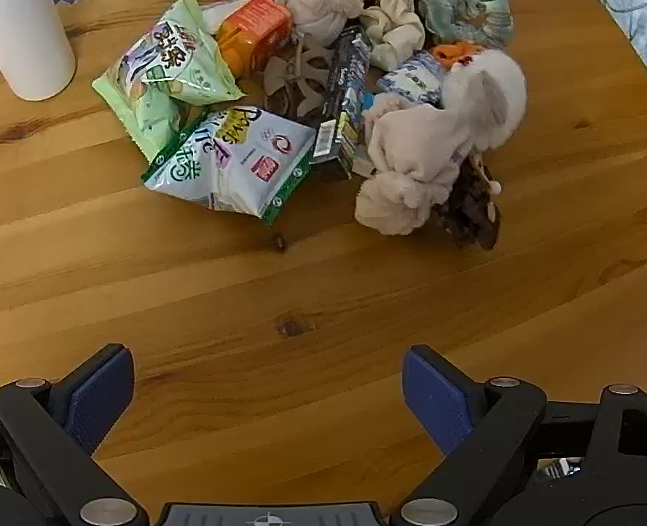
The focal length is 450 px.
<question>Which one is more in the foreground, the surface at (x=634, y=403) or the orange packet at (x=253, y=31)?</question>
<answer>The surface at (x=634, y=403)</answer>
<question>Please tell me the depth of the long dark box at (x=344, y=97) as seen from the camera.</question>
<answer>348 mm</answer>
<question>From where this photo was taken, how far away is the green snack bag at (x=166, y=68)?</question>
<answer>311 mm</answer>
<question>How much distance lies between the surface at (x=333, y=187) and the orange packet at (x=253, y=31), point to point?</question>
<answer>151 mm</answer>
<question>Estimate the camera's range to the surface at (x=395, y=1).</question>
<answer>377 mm</answer>
